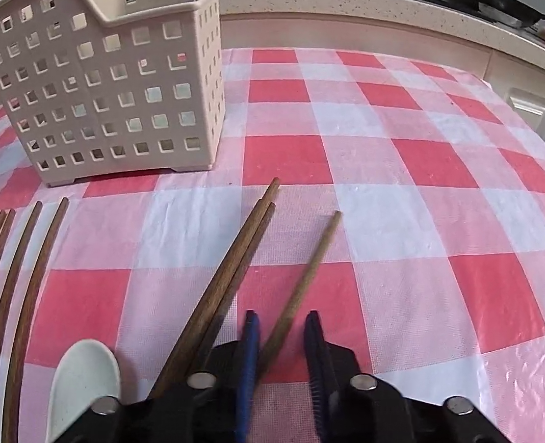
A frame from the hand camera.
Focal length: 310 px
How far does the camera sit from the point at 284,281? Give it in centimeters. Roughly 14.7 cm
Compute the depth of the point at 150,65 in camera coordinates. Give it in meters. Roughly 0.144 m
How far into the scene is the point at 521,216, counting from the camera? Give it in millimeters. Roughly 177 mm
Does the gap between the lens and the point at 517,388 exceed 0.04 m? Yes
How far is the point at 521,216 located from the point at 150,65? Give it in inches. Roughly 10.2 in
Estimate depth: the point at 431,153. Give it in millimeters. Roughly 221 mm
